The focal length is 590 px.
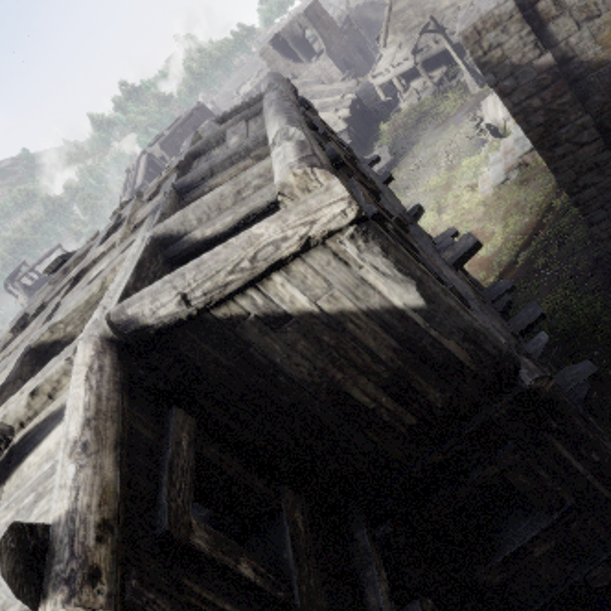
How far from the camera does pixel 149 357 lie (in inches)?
210

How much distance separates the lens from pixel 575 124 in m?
12.0

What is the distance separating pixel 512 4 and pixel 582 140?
3380 millimetres

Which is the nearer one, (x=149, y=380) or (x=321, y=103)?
(x=149, y=380)

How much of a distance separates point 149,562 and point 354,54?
62.3m

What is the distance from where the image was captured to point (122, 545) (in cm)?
368

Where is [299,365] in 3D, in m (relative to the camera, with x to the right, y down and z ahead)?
(-0.03, 0.53, 5.46)

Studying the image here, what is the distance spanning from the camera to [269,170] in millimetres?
6888

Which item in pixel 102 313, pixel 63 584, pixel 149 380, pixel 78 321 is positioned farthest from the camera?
pixel 78 321

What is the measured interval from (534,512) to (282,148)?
16.2 ft

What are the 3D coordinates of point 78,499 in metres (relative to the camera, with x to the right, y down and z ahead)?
(-1.33, 1.14, 3.76)

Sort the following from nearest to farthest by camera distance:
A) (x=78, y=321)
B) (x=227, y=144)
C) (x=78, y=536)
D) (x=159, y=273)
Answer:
(x=78, y=536), (x=159, y=273), (x=78, y=321), (x=227, y=144)

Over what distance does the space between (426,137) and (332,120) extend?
8.87m

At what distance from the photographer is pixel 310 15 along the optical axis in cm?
5567

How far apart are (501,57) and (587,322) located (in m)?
6.68

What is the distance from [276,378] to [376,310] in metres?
1.12

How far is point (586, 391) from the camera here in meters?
8.40

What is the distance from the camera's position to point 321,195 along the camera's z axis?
4.88 m

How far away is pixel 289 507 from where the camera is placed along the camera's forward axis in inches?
209

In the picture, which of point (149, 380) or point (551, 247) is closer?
point (149, 380)

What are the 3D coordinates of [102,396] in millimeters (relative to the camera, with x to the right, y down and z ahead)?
(-1460, 646, 4555)

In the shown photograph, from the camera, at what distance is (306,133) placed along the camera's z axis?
20.3 ft

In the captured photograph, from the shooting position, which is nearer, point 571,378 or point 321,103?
point 571,378
